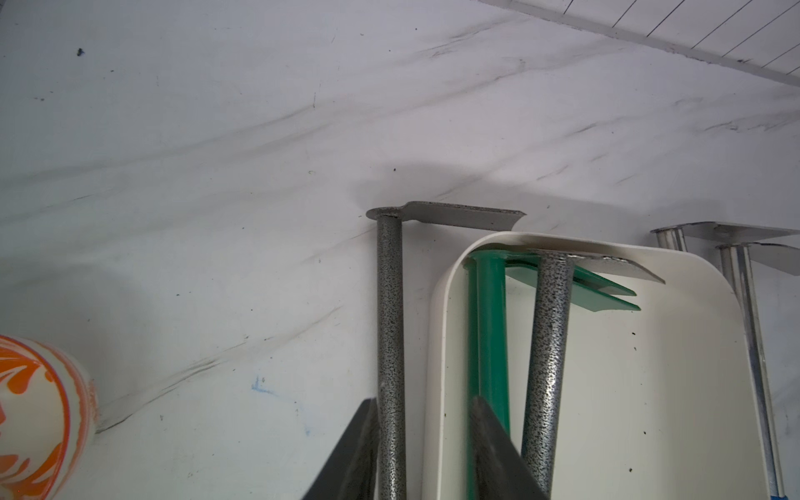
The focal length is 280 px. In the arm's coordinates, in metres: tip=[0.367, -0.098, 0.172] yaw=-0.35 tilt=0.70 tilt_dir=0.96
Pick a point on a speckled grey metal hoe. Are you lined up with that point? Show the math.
Speckled grey metal hoe: at (390, 330)
Going straight down, the gripper lands at: (375, 353)
Offset right in the picture ≈ 0.011 m
Offset up in the picture ≈ 0.017 m
Picture right, in the arm's axes = (cos(yaw), sin(yaw)) = (cos(-0.35), sin(-0.35)) = (0.939, -0.343)
Picture up, in the arm's axes = (-sin(yaw), cos(yaw)) = (0.343, 0.939)
Move = offset right × picture right + offset up × picture up = 0.011 × (0.939, -0.343) + 0.017 × (0.343, 0.939) = (0.016, 0.012) m
New position = tip + move = (0.367, -0.098) + (0.016, 0.012) = (0.383, -0.086) m
Length of the move = √(0.016² + 0.012²) = 0.02000 m
Lined up (within 0.02 m)? 0.02000 ≥ 0.02, so no
